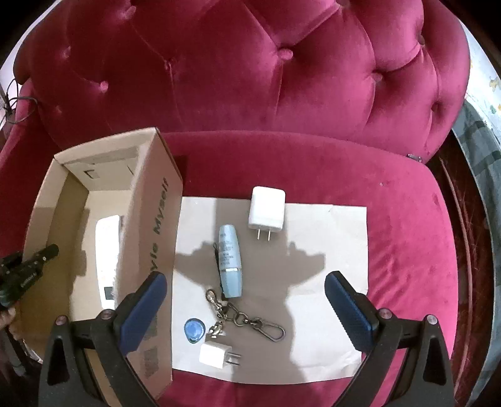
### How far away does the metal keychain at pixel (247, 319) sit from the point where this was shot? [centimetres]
21.0 centimetres.

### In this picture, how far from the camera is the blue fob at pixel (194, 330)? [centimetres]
20.5 centimetres.

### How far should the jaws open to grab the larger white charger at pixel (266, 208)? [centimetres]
4.3 centimetres.

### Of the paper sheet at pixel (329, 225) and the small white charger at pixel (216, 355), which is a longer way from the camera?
The paper sheet.

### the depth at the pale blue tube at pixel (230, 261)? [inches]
8.5 inches.

